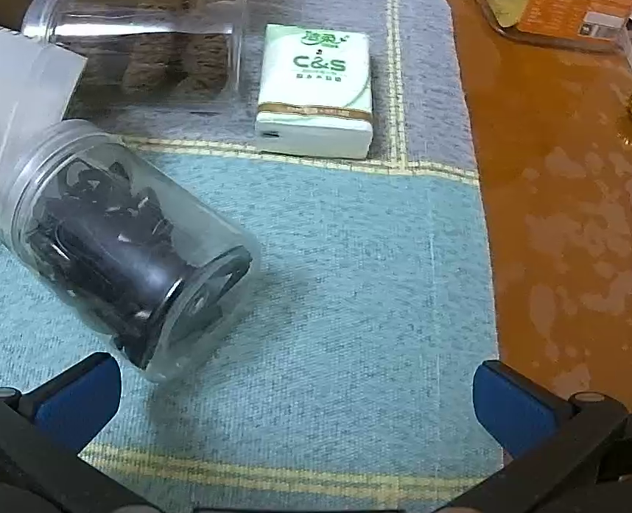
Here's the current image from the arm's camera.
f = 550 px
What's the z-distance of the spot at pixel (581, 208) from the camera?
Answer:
22.3 centimeters.
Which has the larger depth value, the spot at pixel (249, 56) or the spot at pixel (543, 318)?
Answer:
The spot at pixel (249, 56).
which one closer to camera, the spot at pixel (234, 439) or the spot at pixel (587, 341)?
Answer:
The spot at pixel (234, 439).
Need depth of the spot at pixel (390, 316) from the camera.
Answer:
18.6 centimeters.
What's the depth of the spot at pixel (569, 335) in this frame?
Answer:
19.1 centimeters.
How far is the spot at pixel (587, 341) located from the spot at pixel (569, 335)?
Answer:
0.9 centimeters.
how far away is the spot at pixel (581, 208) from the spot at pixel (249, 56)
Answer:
16.8 centimeters.
